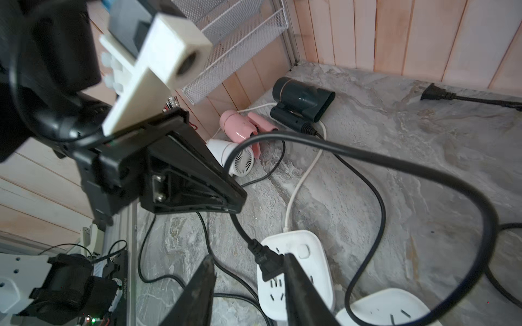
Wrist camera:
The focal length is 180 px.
Tell me the sideways offset of the black plug at pixel (434, 93) relative to the end effector. Answer in cm. Answer: 31.9 centimetres right
Does the TCP fall short of the white square power strip at pixel (300, 242) after 20 centimetres along its heading? Answer: no
gripper has to go left to reach the white square power strip at pixel (300, 242)? Answer: no
Up or down relative to the camera picture to get the arm pointing at the black plug at pixel (434, 93)? Answer: up
How far does the TCP still need to travel forward to reach the level of the black plug at pixel (434, 93)? Answer in cm. Answer: about 27.4 centimetres
